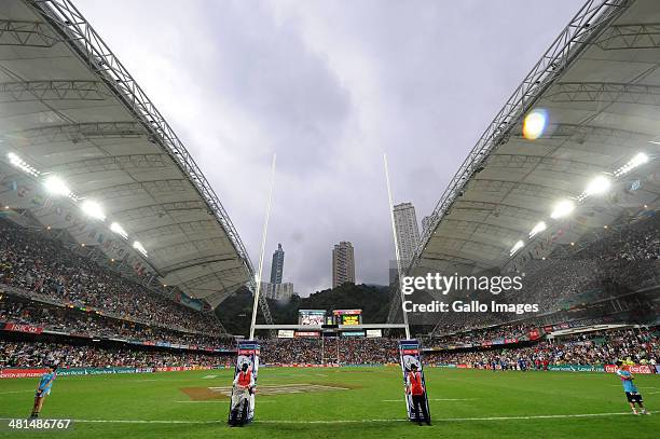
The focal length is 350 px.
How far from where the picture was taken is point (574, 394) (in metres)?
15.9

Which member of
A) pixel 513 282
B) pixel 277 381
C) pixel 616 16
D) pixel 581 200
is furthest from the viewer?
pixel 513 282

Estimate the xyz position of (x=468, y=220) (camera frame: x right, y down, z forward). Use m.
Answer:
(18.04, 0.14, 45.22)

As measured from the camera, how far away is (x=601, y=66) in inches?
842

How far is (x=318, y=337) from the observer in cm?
7362

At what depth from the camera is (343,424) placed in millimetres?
9703

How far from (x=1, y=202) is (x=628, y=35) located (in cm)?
5052

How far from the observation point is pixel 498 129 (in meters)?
28.0

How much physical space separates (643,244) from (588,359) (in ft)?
45.1

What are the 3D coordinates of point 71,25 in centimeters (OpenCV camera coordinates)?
(-1385, -1041, 1862)

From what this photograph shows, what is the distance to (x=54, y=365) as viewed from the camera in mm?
11109

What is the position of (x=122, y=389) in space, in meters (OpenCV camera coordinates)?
(-12.38, 10.16, 20.72)

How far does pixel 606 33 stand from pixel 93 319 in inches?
2243

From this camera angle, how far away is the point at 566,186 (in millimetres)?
35469

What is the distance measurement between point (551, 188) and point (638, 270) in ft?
40.0

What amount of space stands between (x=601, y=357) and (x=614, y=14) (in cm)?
3148

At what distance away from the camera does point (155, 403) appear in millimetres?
14469

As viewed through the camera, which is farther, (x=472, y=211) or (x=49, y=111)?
(x=472, y=211)

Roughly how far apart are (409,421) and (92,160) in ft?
110

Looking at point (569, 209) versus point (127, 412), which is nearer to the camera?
point (127, 412)

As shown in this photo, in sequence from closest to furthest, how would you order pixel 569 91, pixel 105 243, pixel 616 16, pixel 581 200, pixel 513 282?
pixel 616 16 < pixel 569 91 < pixel 581 200 < pixel 105 243 < pixel 513 282

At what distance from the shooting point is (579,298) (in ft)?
142

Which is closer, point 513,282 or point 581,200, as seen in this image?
point 581,200
